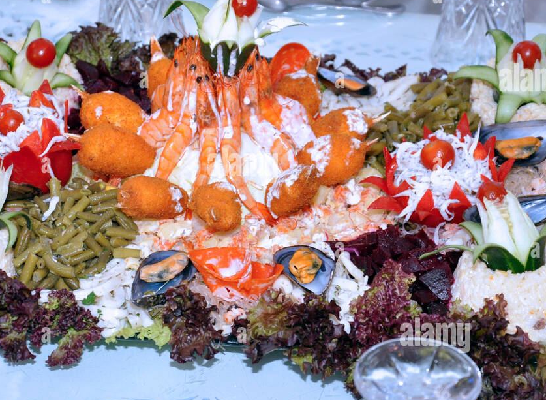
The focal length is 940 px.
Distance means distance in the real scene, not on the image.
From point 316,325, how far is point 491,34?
1400mm

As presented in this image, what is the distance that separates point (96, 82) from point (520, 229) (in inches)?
58.2

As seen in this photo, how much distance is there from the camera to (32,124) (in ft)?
8.72

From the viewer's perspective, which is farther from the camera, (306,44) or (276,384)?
(306,44)

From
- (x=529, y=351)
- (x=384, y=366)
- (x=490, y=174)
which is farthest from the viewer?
(x=490, y=174)

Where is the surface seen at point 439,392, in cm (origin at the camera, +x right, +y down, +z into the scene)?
(32, 37, 182)

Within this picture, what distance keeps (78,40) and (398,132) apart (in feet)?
3.73

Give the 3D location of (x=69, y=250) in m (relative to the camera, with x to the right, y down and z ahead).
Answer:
(-0.53, 0.13, 2.44)

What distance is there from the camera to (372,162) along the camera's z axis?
2819mm

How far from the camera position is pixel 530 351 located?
7.16 ft

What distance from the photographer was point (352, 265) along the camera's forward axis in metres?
2.44

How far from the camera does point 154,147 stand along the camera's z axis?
8.96 feet

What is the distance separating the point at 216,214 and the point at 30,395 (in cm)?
65

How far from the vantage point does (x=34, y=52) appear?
9.47 ft

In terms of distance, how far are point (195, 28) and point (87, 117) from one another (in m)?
0.80

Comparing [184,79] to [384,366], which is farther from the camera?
[184,79]

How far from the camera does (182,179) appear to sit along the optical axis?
2.66 metres

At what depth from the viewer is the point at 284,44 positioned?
3.36 metres

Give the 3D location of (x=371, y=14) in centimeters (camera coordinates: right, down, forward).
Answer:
(37, -69, 353)

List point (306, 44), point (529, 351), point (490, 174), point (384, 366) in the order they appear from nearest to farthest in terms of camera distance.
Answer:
1. point (384, 366)
2. point (529, 351)
3. point (490, 174)
4. point (306, 44)

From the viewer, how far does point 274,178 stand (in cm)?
263

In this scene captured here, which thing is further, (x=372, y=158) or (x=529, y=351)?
(x=372, y=158)

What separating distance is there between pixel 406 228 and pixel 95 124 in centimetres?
94
